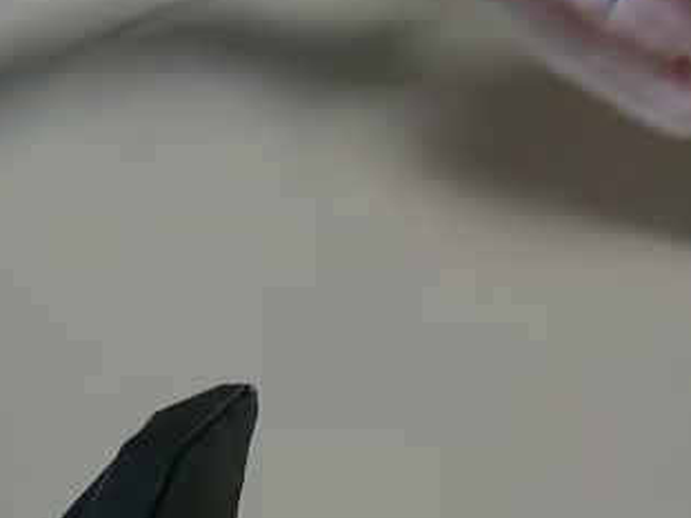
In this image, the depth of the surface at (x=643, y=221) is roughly 0.284 m.
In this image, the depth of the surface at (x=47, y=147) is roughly 0.346 m.
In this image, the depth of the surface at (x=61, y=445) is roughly 0.224 m.
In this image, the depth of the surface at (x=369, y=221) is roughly 0.289 m.
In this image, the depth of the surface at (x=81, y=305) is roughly 0.269 m.
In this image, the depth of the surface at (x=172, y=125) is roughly 0.352 m.
